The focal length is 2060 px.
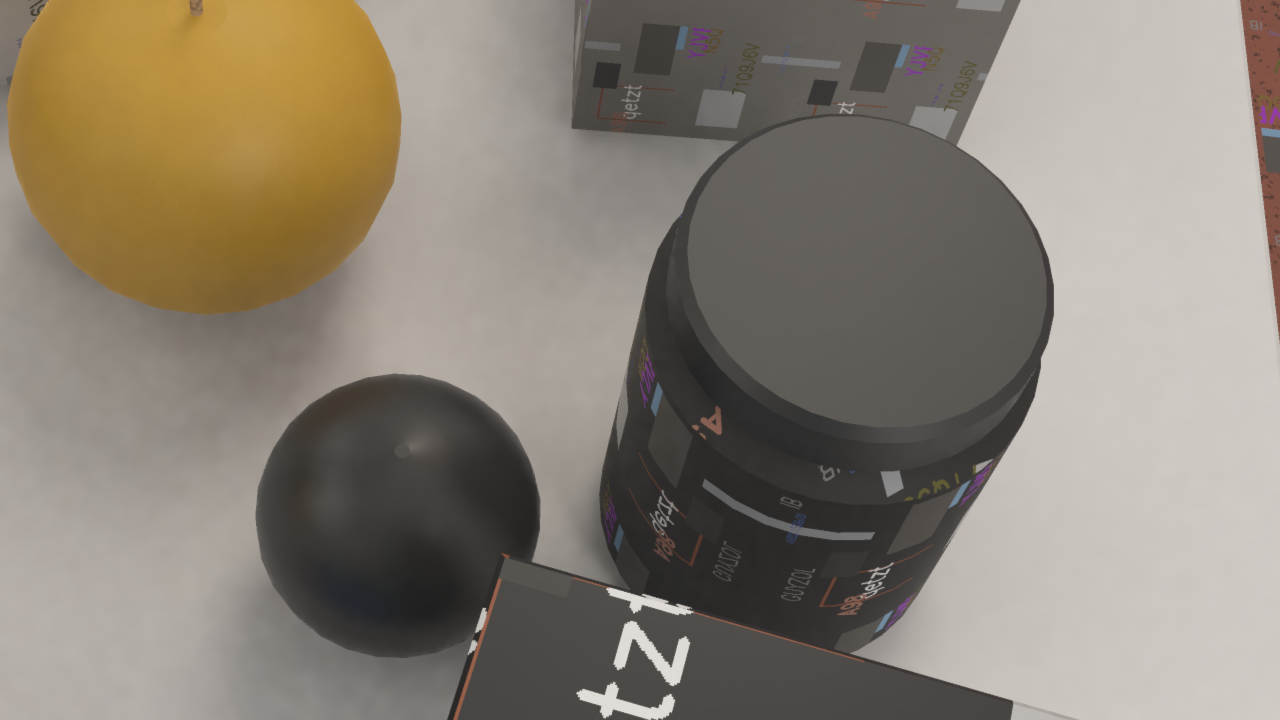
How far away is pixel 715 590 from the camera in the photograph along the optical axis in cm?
40.7

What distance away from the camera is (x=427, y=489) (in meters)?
0.39

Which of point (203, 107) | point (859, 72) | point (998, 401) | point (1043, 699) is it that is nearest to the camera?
point (998, 401)

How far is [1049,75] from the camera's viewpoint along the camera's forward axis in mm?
527

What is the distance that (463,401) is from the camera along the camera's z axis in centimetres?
40.4

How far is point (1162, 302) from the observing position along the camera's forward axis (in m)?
0.50

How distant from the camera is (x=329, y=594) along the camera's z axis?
39.1cm

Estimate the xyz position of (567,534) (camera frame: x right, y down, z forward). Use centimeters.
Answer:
(-1.6, 3.8, 44.7)

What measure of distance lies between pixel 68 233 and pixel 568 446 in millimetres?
117

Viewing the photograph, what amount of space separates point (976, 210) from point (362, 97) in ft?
0.43

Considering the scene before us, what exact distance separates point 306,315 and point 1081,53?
0.21 metres

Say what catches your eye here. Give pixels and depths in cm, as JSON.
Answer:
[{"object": "jar", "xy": [823, 377], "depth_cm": 35.1}]

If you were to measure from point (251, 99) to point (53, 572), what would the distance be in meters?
0.11

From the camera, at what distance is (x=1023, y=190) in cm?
50.8

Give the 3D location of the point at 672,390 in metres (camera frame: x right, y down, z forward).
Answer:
(0.006, 0.005, 0.369)

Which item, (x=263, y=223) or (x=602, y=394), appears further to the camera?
(x=602, y=394)

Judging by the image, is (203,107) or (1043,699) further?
(1043,699)

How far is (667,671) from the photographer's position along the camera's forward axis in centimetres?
26.2
